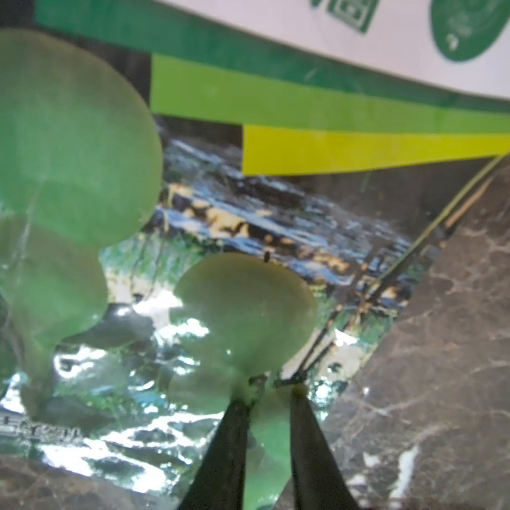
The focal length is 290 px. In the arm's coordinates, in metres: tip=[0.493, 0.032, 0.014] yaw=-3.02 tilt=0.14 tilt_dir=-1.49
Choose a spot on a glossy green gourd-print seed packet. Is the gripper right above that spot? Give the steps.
Glossy green gourd-print seed packet: pixel (145, 280)
Going straight down, the gripper lands at: (269, 413)
Error right in the image ≈ -0.035 m
Error up in the image ≈ 0.047 m
Image right, in the arm's axes = (cos(yaw), sin(yaw)) = (cos(-3.02), sin(-3.02)) = (-0.993, -0.121)
Image up, in the arm's axes = (-sin(yaw), cos(yaw)) = (0.121, -0.993)
Move = error right × image right + error up × image up = -0.035 × (-0.993, -0.121) + 0.047 × (0.121, -0.993) = (0.040, -0.042) m
Goal = tip + move = (0.493, 0.032) + (0.040, -0.042) = (0.533, -0.010) m
Distance to move = √(0.040² + (-0.042)²) = 0.058 m
Lined up (within 0.02 m)? 0.058 ≥ 0.02, so no
